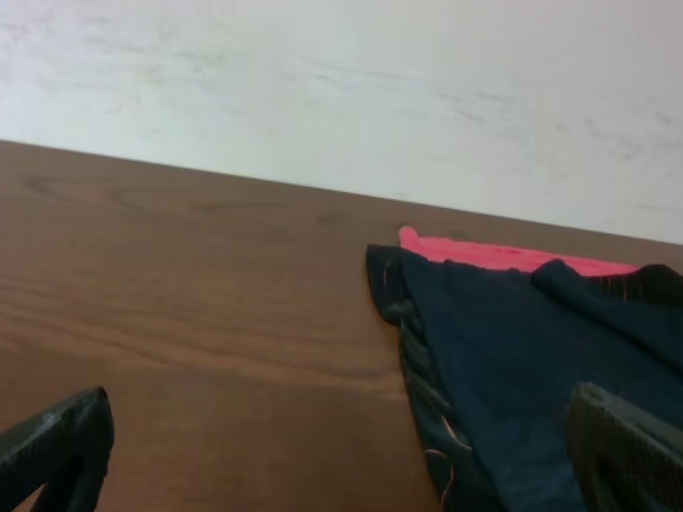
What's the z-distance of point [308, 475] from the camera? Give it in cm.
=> 26.3
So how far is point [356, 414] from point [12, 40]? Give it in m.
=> 0.578
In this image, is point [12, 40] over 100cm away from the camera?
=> no
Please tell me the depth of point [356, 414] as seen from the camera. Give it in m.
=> 0.306
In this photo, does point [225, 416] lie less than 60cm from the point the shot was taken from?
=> yes
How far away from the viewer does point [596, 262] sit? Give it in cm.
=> 54.4
